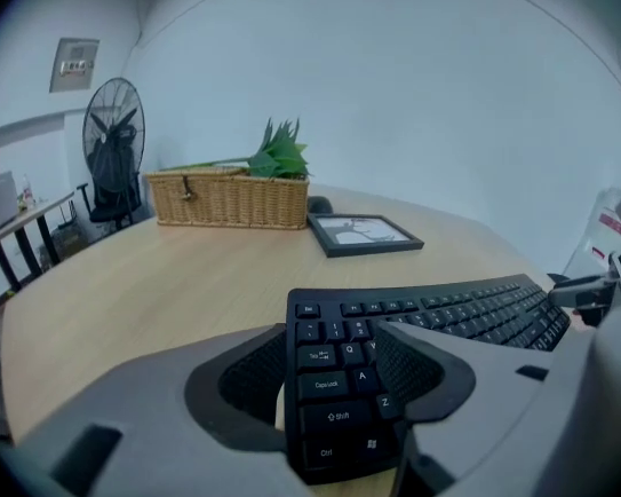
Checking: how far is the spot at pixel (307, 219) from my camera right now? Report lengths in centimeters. About 35.1 centimeters.
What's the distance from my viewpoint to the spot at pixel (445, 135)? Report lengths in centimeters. Approximately 49.7 centimeters.
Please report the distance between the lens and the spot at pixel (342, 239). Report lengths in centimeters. I'd estimate 28.4 centimeters.
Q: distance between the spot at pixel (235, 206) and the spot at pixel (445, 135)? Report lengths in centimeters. I'd say 80.4 centimeters.
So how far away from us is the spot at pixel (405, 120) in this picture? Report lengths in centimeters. The depth is 53.2 centimeters.
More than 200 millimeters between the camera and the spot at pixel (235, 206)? yes
